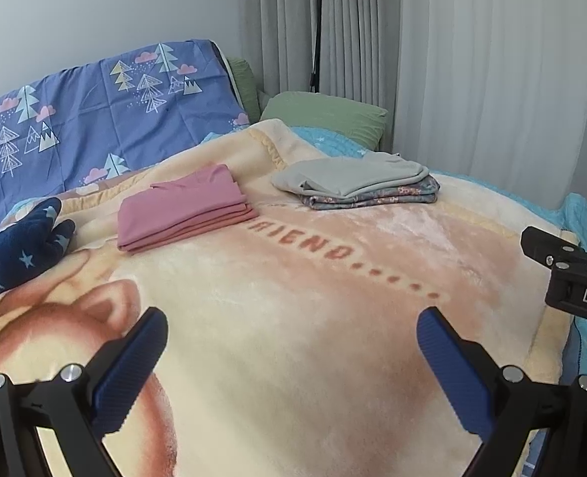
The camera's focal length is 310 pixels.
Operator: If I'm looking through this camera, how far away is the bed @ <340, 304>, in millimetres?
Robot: 288 millimetres.
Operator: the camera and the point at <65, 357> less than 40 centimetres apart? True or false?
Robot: True.
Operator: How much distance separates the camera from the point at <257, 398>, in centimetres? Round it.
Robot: 21 centimetres.
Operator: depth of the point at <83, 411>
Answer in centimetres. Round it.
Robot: 5 centimetres.
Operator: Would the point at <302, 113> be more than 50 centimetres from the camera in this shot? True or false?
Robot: True.
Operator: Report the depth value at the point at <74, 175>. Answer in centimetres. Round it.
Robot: 84 centimetres.
